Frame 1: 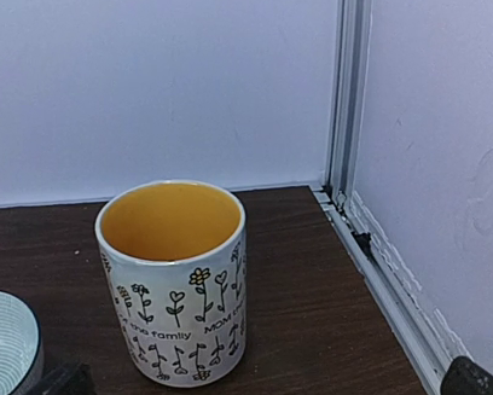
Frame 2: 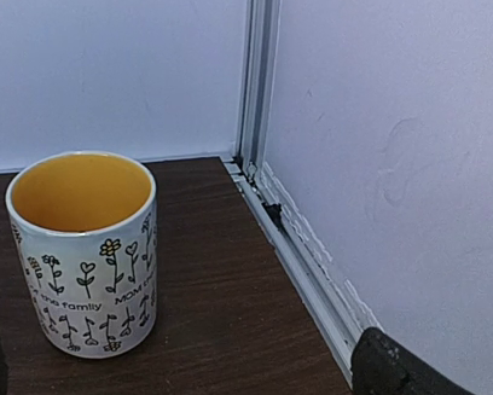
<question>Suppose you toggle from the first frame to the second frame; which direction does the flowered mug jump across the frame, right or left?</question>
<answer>left</answer>
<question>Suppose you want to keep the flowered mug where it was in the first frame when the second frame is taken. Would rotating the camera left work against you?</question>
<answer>no</answer>
